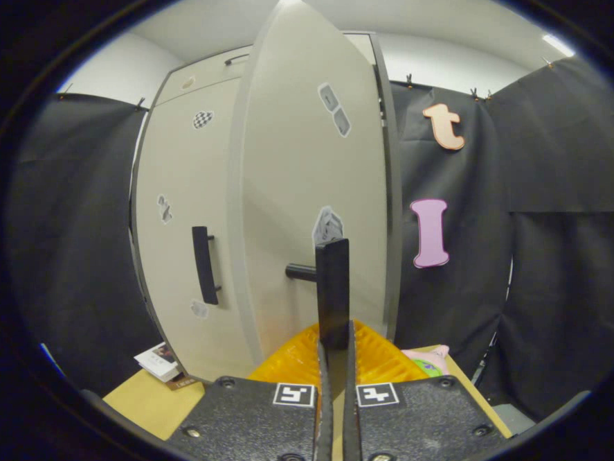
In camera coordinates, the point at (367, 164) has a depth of 12 inches.
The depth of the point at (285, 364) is 3 inches.
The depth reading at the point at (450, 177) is 31 inches.
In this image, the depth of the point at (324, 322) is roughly 5 inches.
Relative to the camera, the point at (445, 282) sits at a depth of 32 inches.
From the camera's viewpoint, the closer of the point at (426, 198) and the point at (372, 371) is the point at (372, 371).
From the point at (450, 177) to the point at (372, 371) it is 39 inches.
